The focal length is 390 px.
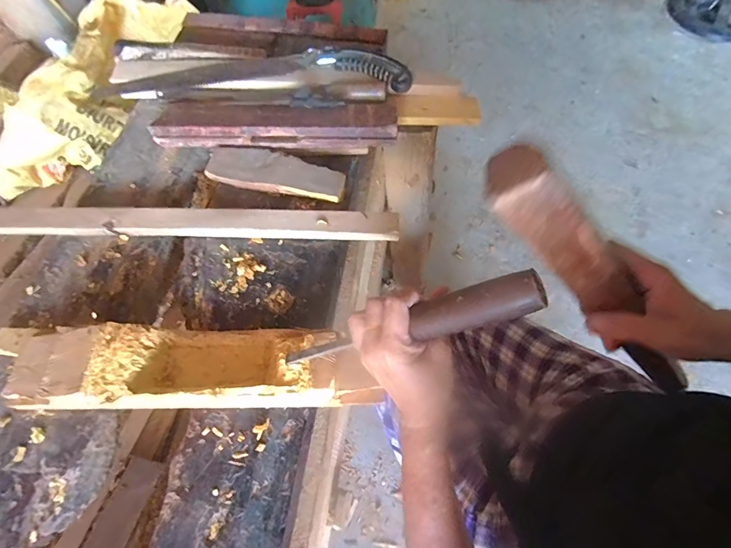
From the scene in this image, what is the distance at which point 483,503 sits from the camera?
0.42m

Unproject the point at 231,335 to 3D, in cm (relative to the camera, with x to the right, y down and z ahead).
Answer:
(-15.8, 7.3, 46.3)

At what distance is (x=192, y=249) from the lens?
0.53 meters

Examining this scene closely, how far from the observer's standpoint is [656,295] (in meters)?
0.30

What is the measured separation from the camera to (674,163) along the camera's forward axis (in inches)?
57.33

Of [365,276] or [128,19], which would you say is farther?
[128,19]

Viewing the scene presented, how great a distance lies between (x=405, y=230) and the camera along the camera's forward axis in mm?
968

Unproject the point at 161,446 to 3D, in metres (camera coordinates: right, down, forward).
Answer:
(-0.443, 0.375, 0.852)

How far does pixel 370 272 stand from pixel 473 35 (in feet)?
5.20

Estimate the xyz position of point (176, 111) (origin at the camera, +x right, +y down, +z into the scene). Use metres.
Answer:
(-0.284, -0.245, 0.590)

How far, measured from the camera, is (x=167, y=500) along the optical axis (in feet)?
1.32

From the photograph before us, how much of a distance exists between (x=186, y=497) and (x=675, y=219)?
1615mm

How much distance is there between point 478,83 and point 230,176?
4.722 feet

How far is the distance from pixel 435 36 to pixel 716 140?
122.8 centimetres

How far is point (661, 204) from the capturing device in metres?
1.37

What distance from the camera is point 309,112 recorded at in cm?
58.1

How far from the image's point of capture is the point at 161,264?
543 mm

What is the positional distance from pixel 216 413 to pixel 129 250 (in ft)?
0.86

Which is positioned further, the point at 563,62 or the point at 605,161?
the point at 563,62

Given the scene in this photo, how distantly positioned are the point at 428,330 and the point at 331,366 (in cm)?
13.1

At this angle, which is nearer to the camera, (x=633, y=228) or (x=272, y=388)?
(x=272, y=388)

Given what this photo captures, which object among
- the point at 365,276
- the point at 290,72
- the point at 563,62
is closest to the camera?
the point at 290,72

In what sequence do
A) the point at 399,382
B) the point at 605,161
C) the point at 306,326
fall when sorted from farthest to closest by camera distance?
the point at 605,161 → the point at 306,326 → the point at 399,382
